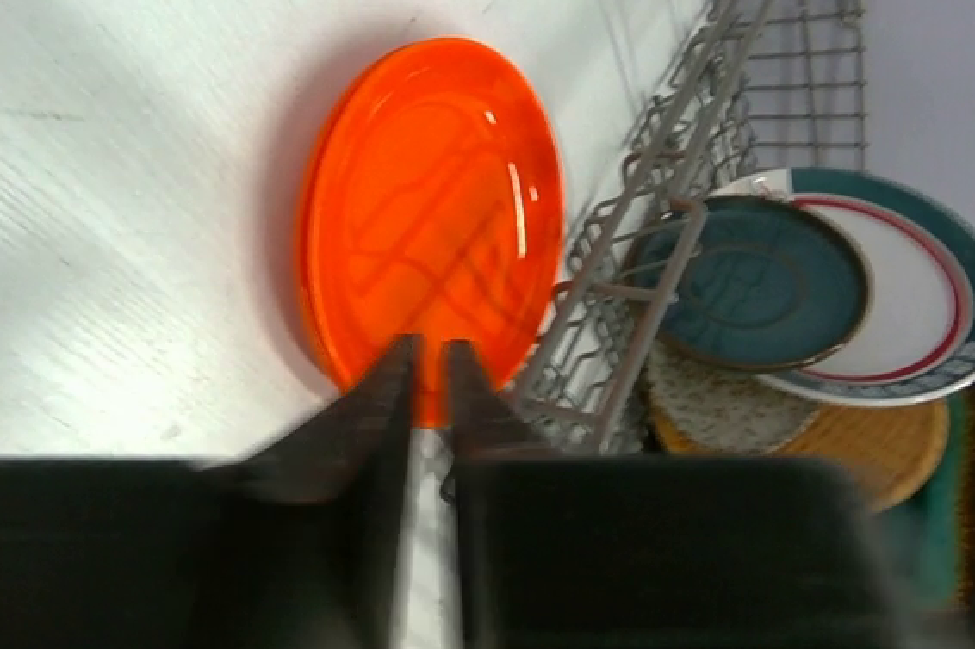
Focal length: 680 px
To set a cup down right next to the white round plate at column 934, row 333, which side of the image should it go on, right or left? right
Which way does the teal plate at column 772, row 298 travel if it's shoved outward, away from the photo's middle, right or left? right
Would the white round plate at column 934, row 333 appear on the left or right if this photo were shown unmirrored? right
